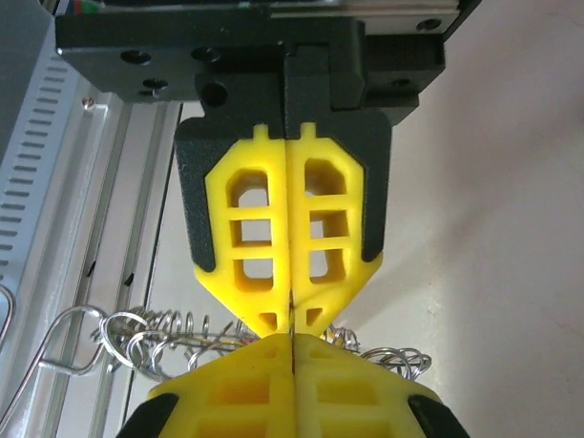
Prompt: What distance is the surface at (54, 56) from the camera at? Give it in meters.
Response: 0.332 meters

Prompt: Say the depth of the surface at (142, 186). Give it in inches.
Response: 12.1 inches

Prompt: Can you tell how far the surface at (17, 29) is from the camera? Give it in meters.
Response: 0.335 meters

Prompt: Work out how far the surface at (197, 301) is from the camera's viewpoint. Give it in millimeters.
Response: 287 millimeters

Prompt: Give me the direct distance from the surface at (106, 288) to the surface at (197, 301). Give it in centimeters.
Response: 6.8 centimeters

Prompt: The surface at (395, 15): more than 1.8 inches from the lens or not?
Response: yes

